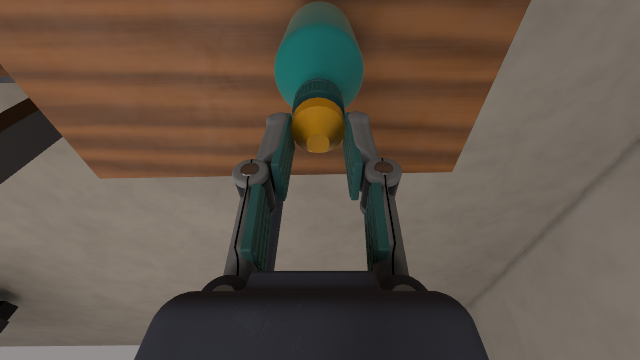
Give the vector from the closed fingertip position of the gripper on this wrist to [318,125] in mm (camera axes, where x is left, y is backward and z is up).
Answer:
(0, 8, 10)

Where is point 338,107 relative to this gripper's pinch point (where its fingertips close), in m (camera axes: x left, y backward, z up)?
(-0.011, -0.003, 0.022)

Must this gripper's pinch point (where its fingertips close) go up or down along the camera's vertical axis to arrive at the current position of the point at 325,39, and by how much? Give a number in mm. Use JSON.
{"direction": "up", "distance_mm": 78}

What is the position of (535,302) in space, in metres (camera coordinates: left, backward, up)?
(-1.655, -1.922, -0.941)

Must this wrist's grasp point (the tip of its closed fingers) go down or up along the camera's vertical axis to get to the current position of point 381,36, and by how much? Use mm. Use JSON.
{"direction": "up", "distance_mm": 147}

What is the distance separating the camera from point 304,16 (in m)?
0.203

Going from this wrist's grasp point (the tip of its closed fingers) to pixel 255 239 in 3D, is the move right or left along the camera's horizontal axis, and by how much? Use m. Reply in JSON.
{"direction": "left", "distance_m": 0.020}

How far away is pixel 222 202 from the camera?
1.601m

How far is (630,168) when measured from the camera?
4.309 ft

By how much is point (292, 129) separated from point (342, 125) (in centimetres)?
2.7

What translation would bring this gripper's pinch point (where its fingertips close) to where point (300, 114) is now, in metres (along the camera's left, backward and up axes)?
(0.009, 0.004, 0.016)

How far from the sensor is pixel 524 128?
1230 mm

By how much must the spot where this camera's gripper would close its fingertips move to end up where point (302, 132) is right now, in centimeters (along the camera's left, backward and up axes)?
(0.8, 0.3, 0.7)

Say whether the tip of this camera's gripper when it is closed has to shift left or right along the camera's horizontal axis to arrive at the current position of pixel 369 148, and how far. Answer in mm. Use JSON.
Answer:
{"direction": "right", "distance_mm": 23}

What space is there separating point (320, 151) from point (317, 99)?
0.092ft

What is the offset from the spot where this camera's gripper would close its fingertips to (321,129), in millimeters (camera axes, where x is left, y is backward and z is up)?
(-2, 8, 7)

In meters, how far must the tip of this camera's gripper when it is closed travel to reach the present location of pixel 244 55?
0.231

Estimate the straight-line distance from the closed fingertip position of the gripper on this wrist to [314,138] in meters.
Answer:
0.008

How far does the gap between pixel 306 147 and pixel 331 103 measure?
0.090ft

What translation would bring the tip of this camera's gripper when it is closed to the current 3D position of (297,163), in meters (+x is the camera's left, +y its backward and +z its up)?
(0.037, -0.283, 0.009)
